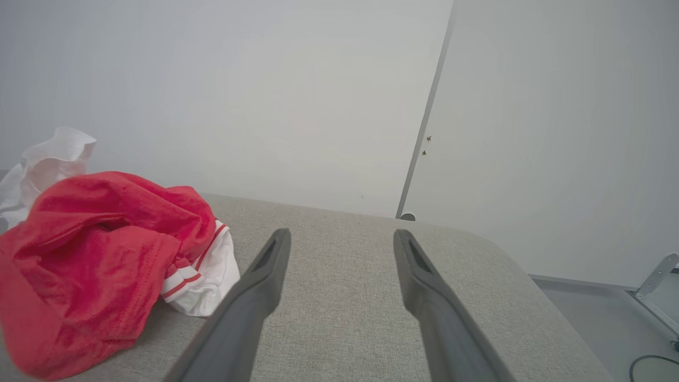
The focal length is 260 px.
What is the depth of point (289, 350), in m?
0.229
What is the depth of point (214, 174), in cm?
64.6
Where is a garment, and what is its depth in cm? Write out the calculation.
Position in the image: (95, 255)
Edge pixels: (67, 179), (138, 336)
Size in pixels = √((138 − 67)² + (336 − 179)²) = 172 px
Actual size ≈ 13.0 cm
Distance = focal length × actual size / size in pixels = 260 × 13.0 / 172 = 19.7 cm
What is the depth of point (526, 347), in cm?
27.1
